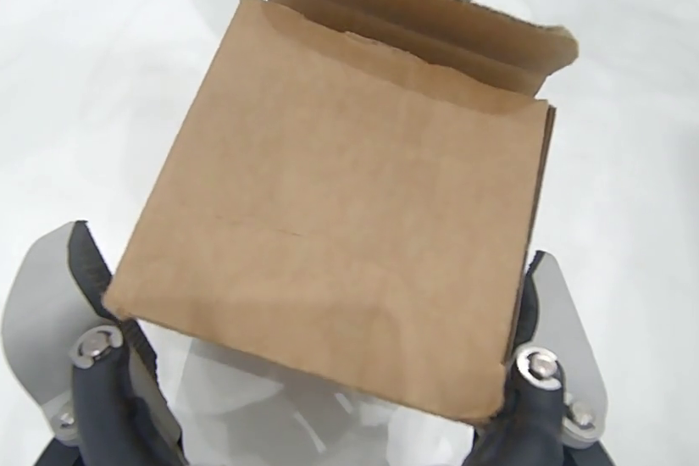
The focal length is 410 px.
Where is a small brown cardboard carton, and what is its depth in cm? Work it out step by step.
Location: (336, 218)
Edge pixels: (187, 117), (531, 224)
Apparent size = √((531 − 187)² + (224 − 117)²) = 360 px
Physical size ≈ 8.6 cm
Depth = focal length × physical size / apparent size = 410 × 8.6 / 360 = 9.8 cm
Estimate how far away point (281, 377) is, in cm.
15.1
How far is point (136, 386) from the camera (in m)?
0.078
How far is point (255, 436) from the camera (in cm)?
14.1
